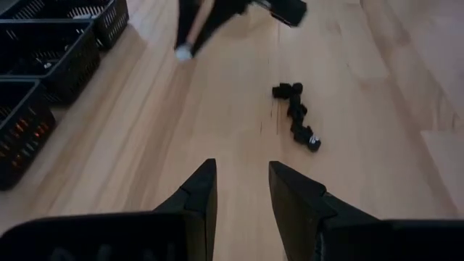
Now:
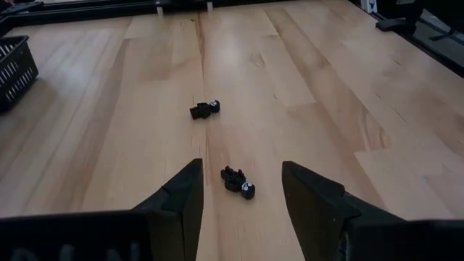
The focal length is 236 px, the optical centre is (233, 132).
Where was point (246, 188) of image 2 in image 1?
[313, 141]
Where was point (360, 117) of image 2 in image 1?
[435, 98]
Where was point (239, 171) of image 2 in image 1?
[308, 127]
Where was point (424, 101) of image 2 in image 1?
out of view
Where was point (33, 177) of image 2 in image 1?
[135, 106]
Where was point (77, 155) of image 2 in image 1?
[168, 93]
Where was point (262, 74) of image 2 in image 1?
[337, 43]
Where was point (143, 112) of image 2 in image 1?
[222, 65]
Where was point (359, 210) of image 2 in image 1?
on the gripper
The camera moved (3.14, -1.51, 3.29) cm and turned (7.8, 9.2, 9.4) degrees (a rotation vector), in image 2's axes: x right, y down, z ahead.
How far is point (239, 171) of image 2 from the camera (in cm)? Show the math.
Same point in image 1: (308, 127)
Lens distortion: small
Corrected for the turn = (308, 127) rotated by (-7.8, -9.2, -9.4) degrees = (269, 150)
Parallax in x = 269 - 239 = 30 px
Pixels from centre = 269 - 233 = 36 px
Depth = (focal length * move right - pixels from centre * move ahead) / parallax = (236 * 3.14 - 36 * 3.29) / 30 = (741.04 - 118.44) / 30 = 622.6 / 30 = 20.8 cm
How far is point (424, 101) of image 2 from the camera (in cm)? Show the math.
Same point in image 1: out of view, so can't triangulate
Depth by eye ~ 26.9 cm
